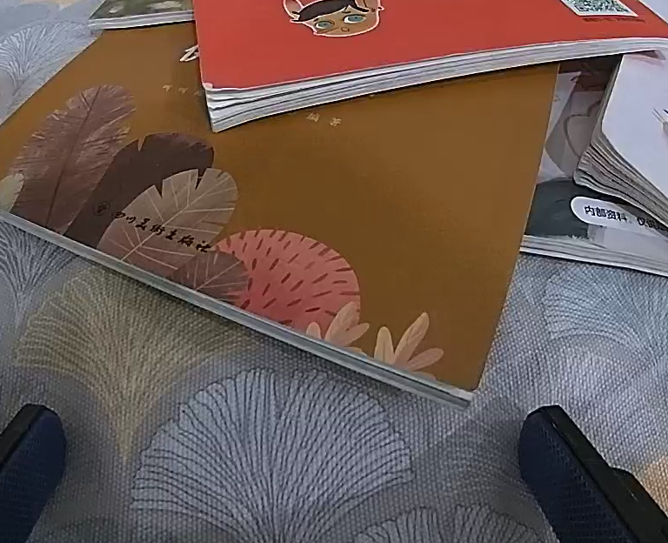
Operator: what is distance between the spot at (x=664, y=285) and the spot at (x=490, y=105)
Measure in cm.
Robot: Approx. 8.7 cm.
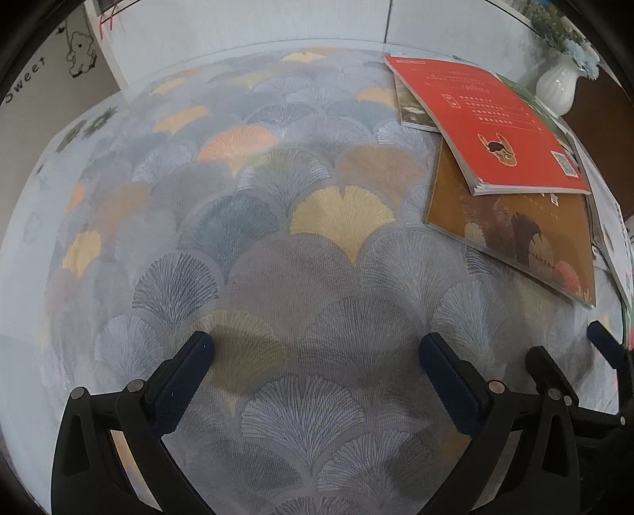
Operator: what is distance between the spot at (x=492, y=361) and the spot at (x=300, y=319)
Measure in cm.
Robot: Approx. 11.3 cm.
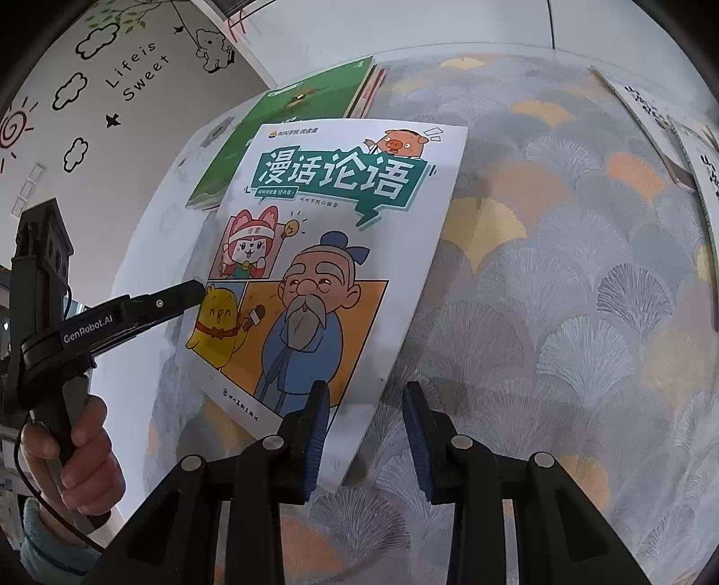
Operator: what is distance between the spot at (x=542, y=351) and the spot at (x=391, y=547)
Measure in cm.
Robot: Approx. 13.6 cm.
